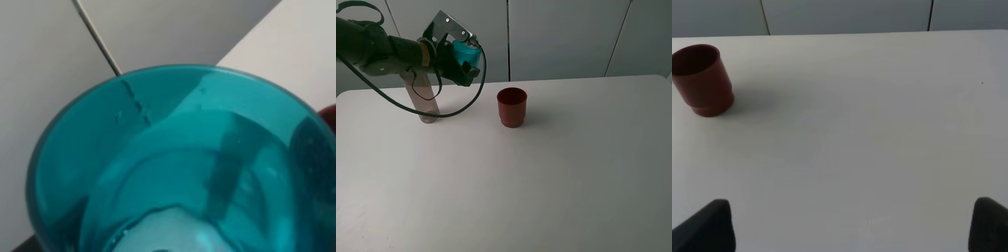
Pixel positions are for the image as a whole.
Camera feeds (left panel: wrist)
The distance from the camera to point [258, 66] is 33.5 cm.
